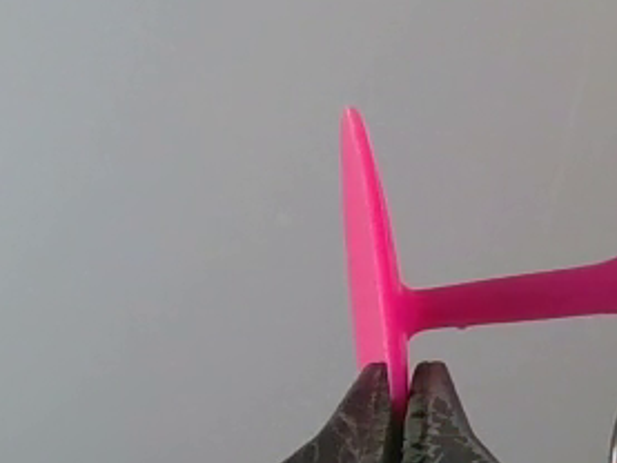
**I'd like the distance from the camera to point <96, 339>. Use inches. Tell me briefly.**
Maybe 17.9 in.

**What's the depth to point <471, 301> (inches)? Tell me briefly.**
It's 5.7 in away.

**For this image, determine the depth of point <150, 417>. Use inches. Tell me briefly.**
I'd estimate 19.1 in.

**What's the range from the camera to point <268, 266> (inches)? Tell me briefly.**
About 17.6 in from the camera.

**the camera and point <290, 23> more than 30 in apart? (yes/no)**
no

